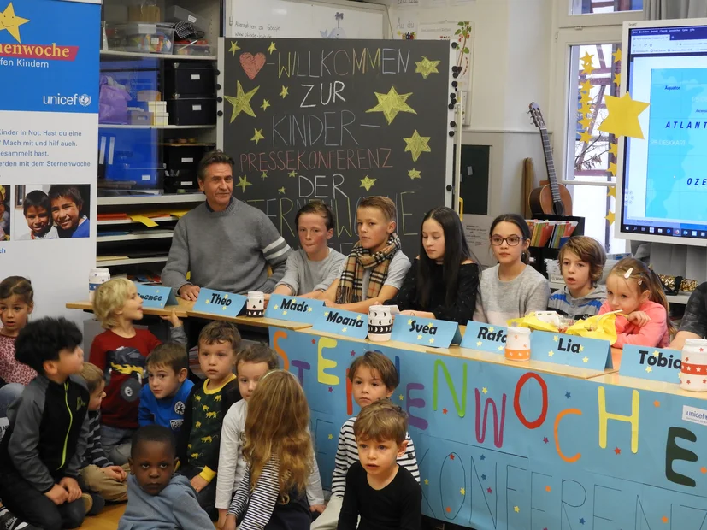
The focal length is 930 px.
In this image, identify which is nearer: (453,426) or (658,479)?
(658,479)

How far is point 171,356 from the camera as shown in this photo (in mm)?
3371

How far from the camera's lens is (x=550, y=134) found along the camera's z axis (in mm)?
6434

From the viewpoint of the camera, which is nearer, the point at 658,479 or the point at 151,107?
the point at 658,479

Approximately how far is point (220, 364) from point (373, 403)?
72 cm

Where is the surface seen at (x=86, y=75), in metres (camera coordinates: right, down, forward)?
(-1.20, -0.85, 4.16)

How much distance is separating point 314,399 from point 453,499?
644 millimetres

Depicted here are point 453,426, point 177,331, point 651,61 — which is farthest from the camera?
point 651,61

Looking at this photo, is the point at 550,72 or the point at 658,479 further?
the point at 550,72

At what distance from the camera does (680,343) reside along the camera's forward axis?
3.08 meters

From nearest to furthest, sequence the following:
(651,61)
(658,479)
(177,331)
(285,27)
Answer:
(658,479)
(177,331)
(651,61)
(285,27)

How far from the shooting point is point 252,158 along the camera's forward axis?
5266mm

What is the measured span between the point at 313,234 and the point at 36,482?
157cm

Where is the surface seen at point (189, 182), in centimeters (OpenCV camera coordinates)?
(-96, -48, 543)

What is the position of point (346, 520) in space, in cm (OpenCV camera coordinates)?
(-2, 73, 264)

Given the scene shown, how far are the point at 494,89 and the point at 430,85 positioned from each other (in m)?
1.33

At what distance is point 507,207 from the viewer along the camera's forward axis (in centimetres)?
636

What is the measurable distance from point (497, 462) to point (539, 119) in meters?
3.82

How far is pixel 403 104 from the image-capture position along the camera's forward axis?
517 centimetres

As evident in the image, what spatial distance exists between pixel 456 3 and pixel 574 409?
14.8 feet

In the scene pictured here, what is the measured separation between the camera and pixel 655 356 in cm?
259

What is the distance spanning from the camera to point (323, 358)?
10.7ft

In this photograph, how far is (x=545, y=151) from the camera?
6.16 meters
